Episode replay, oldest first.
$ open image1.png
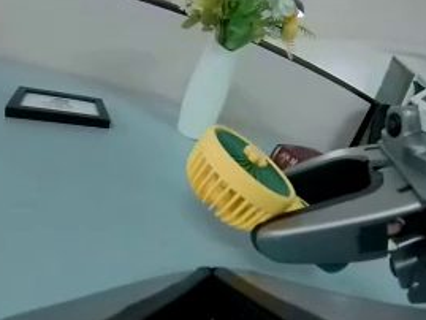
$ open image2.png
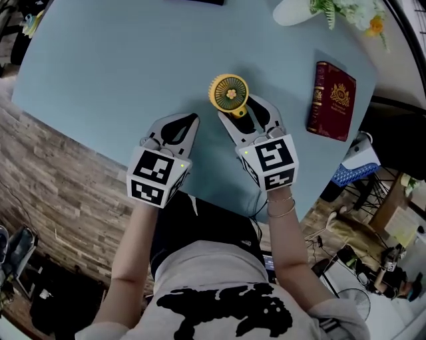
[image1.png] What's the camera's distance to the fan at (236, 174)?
about 13.2 cm
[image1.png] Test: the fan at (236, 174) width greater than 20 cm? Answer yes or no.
no
